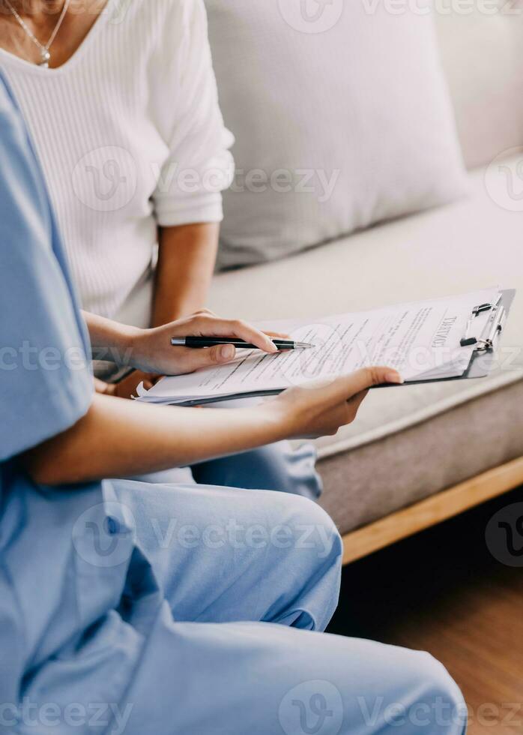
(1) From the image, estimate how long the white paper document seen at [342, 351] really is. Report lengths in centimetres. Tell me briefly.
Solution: Best guess, 30 cm.
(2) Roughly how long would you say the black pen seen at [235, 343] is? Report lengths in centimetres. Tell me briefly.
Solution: 13 cm or so.
